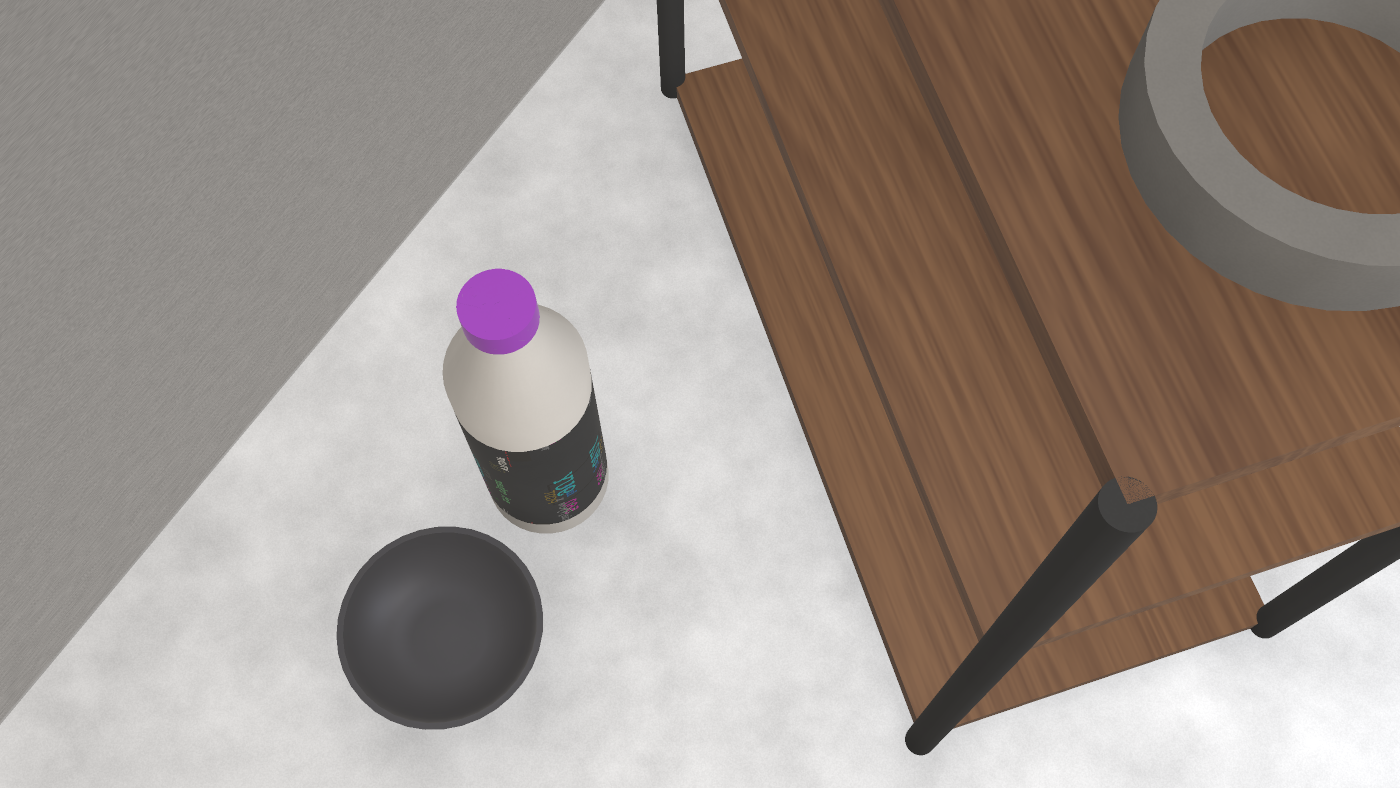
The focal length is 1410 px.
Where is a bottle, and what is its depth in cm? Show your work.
Location: (526, 404)
Endpoints: (461, 428), (590, 372)
Size in pixels = sqrt((590 - 461)^2 + (428 - 372)^2) = 141 px
Physical size ≈ 5.8 cm
Distance = focal length * physical size / size in pixels = 1410 * 5.8 / 141 = 58.0 cm
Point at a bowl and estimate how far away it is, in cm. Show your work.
Location: (439, 628)
Endpoints: (365, 702), (514, 553)
Size in pixels = sqrt((514 - 365)^2 + (702 - 553)^2) = 211 px
Physical size ≈ 9.5 cm
Distance = focal length * physical size / size in pixels = 1410 * 9.5 / 211 = 63.5 cm
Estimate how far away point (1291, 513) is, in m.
0.51
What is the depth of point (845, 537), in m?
0.69
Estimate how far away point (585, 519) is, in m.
0.70
